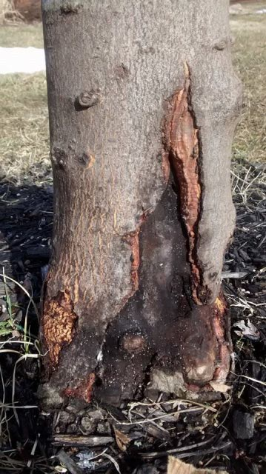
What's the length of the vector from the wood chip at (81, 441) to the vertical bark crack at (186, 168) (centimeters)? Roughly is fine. Somewhere around 32 cm.
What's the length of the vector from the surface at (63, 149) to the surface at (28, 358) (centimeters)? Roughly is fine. Somewhere around 28 cm.
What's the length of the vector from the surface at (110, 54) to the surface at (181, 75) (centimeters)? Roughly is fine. Somewhere around 8 cm.
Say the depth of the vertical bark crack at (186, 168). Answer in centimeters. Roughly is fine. Maybe 81 cm.
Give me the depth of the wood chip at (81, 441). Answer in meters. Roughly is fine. The depth is 0.85 m.
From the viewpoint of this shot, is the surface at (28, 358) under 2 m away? Yes.
